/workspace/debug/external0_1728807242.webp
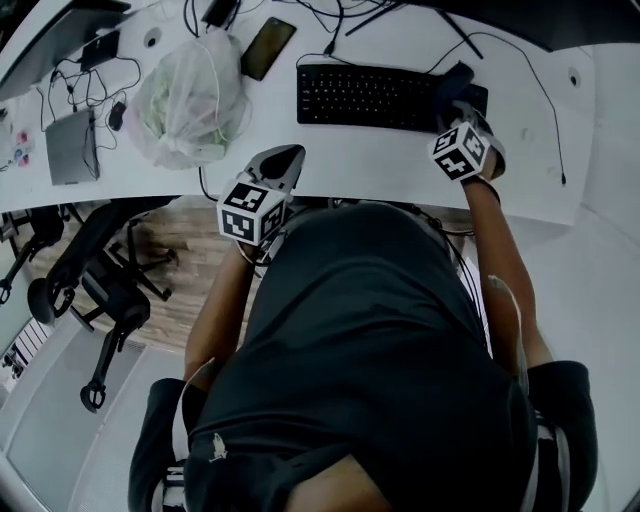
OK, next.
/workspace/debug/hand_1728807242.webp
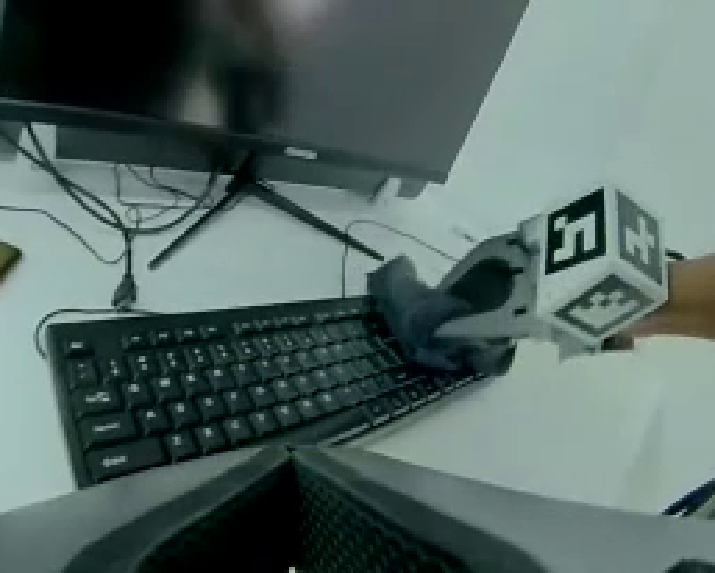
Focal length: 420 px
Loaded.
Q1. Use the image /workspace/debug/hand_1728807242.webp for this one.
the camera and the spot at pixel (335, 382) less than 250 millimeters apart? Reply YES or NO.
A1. NO

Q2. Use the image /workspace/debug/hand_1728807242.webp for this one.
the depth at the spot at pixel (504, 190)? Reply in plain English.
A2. 985 millimeters.

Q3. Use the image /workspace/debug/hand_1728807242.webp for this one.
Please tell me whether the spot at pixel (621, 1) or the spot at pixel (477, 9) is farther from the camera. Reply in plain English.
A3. The spot at pixel (621, 1) is more distant.

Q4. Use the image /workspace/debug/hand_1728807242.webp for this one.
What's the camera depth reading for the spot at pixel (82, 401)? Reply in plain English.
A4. 201 millimeters or so.

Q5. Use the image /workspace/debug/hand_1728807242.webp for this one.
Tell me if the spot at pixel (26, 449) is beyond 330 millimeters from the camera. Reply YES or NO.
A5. NO

